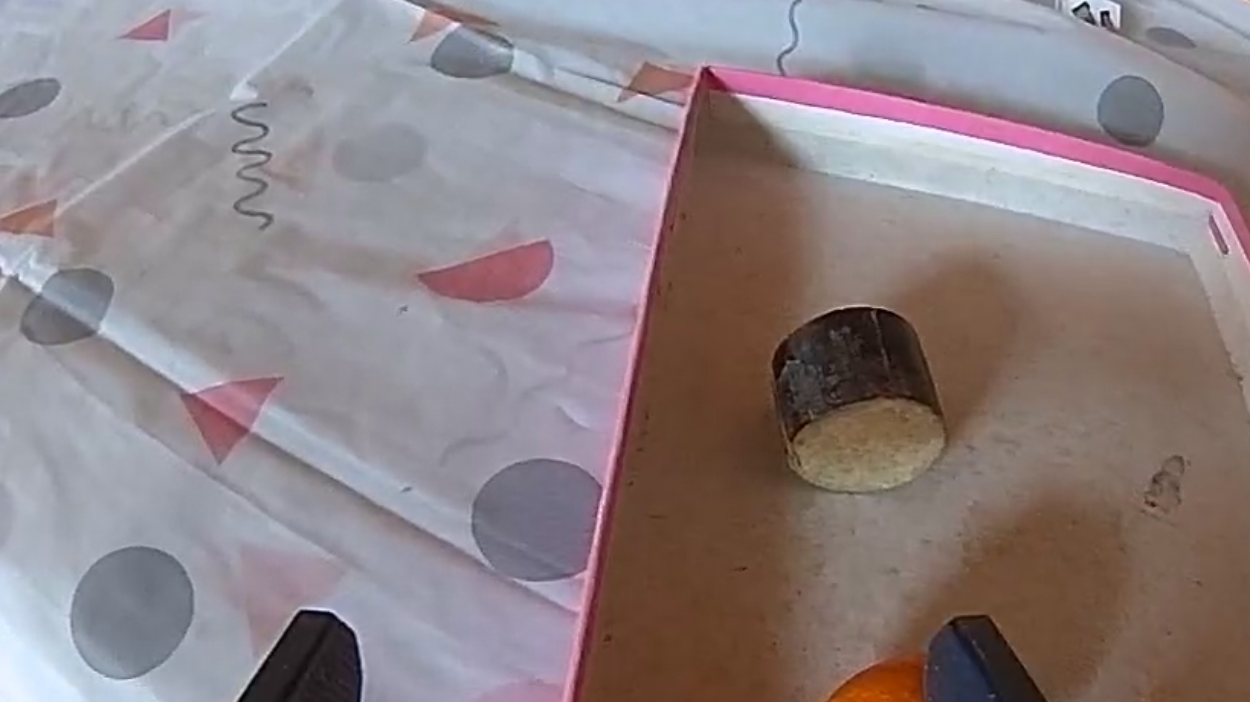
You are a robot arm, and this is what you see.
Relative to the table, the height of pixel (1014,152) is twenty millimetres.
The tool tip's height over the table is fifty-two millimetres.
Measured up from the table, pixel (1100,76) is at sixteen millimetres.
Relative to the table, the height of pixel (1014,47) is seventeen millimetres.
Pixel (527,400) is zero millimetres above the table.
